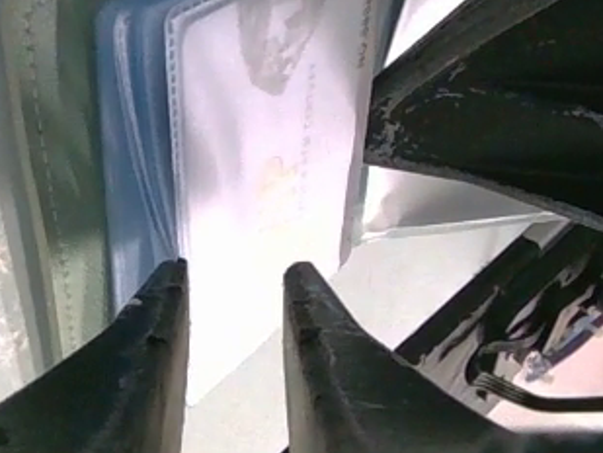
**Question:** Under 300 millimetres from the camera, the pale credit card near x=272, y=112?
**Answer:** Yes

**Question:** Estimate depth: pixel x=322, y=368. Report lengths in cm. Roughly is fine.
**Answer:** About 10 centimetres

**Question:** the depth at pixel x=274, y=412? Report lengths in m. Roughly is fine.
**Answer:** About 0.26 metres

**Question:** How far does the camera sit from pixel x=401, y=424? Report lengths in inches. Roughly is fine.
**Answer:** About 3 inches

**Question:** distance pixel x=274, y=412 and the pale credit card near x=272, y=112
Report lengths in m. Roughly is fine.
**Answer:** About 0.13 metres

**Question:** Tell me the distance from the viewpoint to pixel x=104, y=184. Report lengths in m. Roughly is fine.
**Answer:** About 0.15 metres

